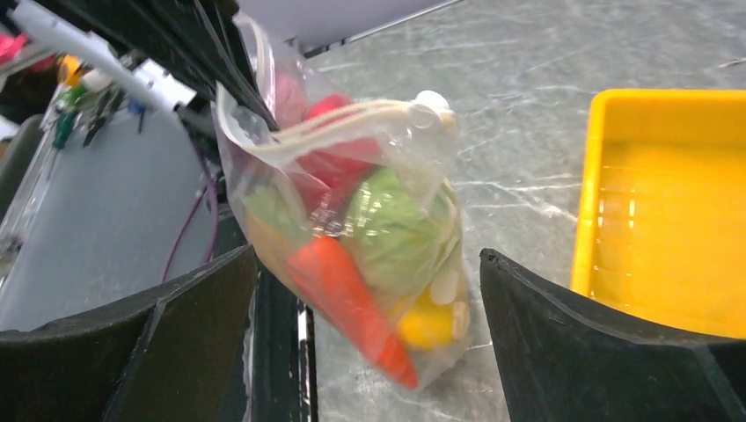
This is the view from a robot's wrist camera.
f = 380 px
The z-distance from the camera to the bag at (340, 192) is nineteen centimetres.
